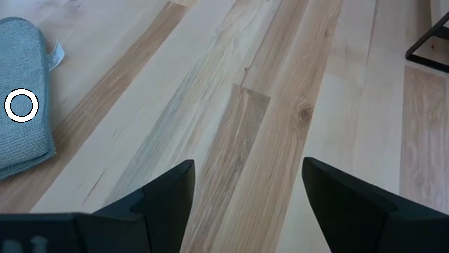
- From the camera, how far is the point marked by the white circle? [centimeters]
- 18.4 centimetres
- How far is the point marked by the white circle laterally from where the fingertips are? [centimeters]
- left 17.9 centimetres
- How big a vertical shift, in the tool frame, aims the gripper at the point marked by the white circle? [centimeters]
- up 1.0 centimetres
